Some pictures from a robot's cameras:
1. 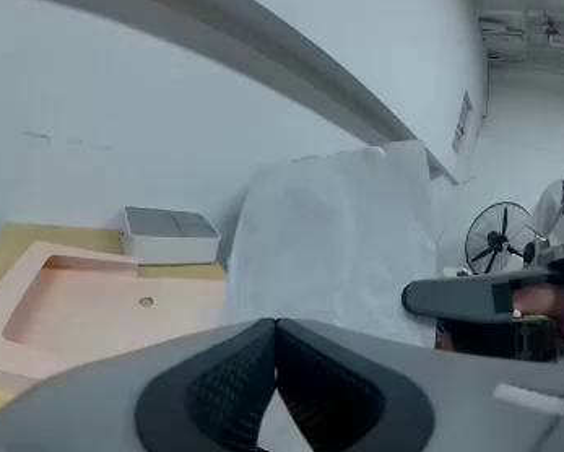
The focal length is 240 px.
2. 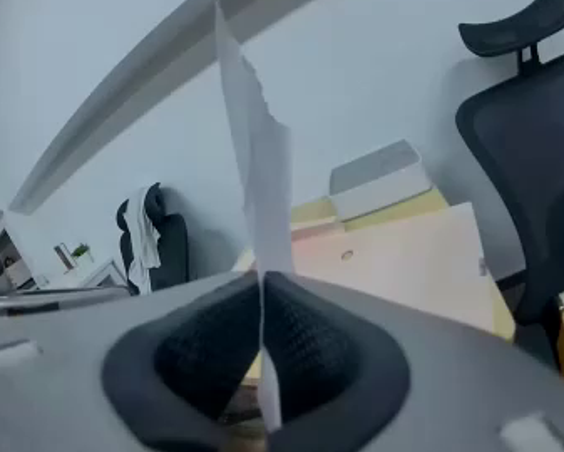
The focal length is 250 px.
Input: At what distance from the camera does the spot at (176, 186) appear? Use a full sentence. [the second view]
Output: The estimated depth of the spot at (176, 186) from the camera is 1080 mm.
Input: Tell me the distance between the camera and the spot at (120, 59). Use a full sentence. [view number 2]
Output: The camera sees the spot at (120, 59) at a depth of 634 mm.
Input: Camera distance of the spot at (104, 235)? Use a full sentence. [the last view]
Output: Seen from the camera, the spot at (104, 235) lies at a depth of 1464 mm.
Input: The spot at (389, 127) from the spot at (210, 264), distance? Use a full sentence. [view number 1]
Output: Between the spot at (389, 127) and the spot at (210, 264), the distance is 1452 mm.
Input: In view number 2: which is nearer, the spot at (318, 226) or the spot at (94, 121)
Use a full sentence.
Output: Comparing the spot at (318, 226) and the spot at (94, 121), the smaller distance from the camera belongs to the spot at (318, 226).
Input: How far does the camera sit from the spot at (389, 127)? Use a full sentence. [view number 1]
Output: The estimated depth of the spot at (389, 127) from the camera is 1512 mm.
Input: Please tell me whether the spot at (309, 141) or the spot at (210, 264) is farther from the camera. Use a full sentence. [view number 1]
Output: Out of the spot at (309, 141) and the spot at (210, 264), the one further from the camera is the spot at (309, 141).
